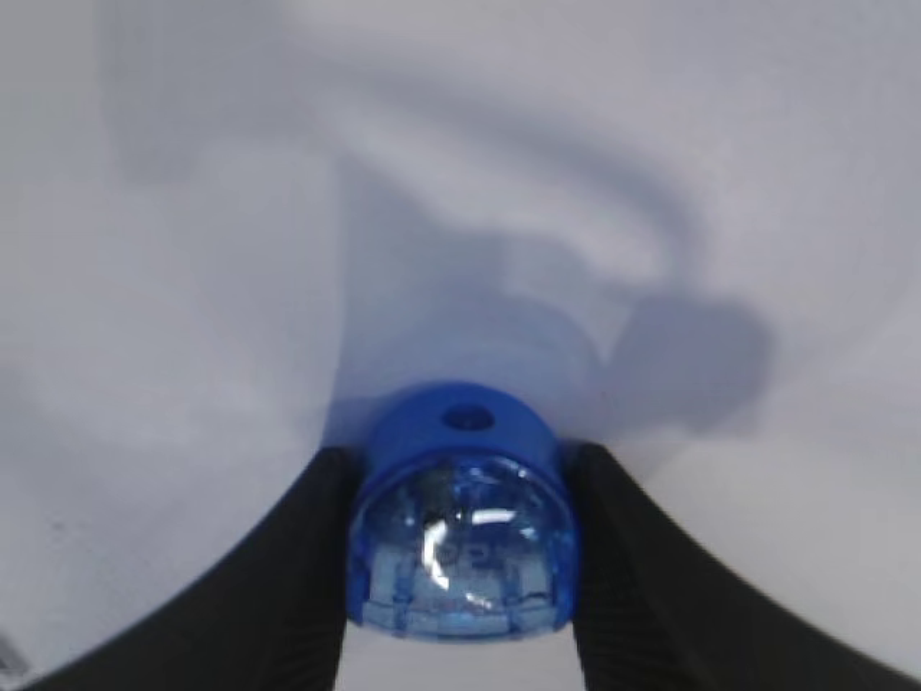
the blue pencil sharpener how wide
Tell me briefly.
My estimate is 0.03 m.
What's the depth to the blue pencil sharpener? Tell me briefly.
It's 0.10 m away.
